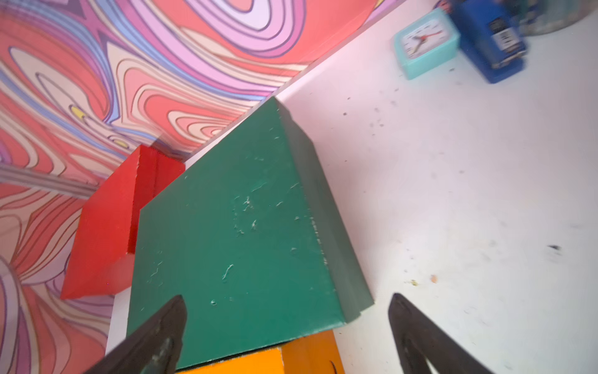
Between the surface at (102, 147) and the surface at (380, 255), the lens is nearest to the surface at (380, 255).
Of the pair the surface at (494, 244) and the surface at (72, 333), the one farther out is the surface at (72, 333).
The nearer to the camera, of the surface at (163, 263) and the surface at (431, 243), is the surface at (431, 243).
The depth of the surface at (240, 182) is 26.9 cm.
